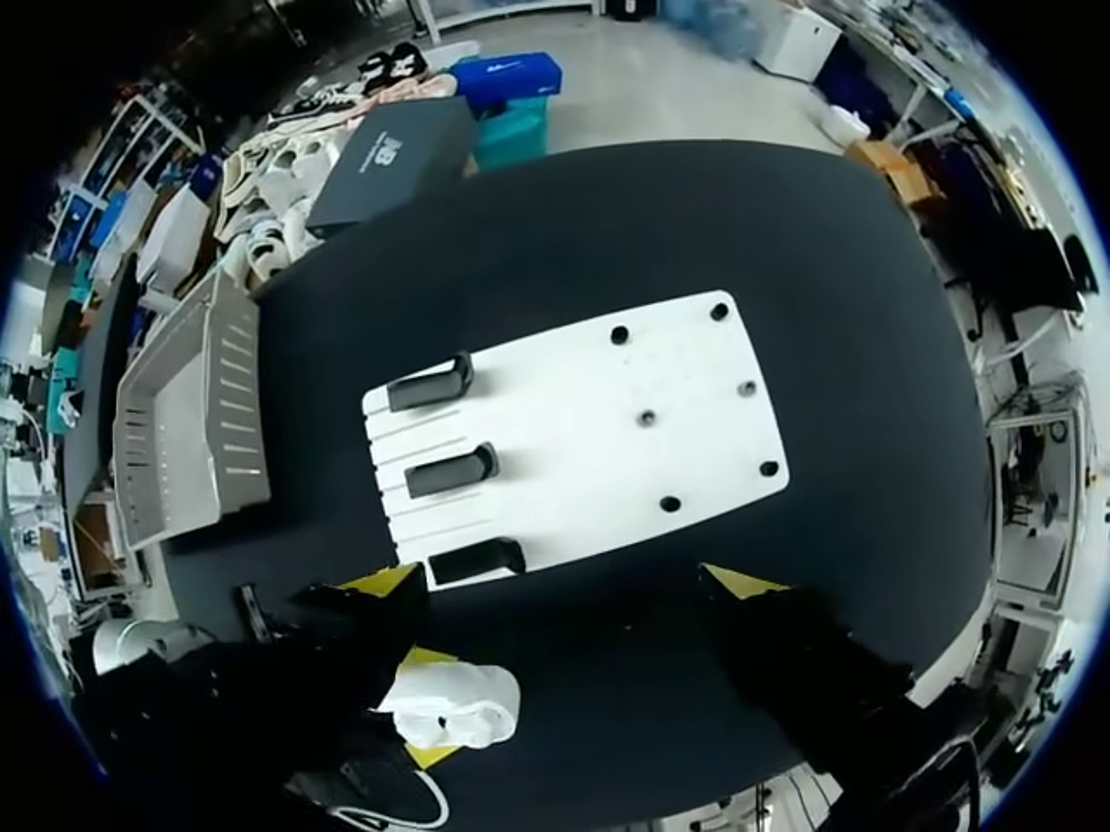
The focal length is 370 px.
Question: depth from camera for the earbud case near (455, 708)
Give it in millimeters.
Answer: The earbud case near (455, 708) lies at roughly 95mm from the camera.

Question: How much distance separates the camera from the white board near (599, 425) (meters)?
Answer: The camera is separated from the white board near (599, 425) by 0.247m.

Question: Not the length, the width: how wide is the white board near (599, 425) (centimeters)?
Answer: Edge to edge, the white board near (599, 425) spans 15.9cm.

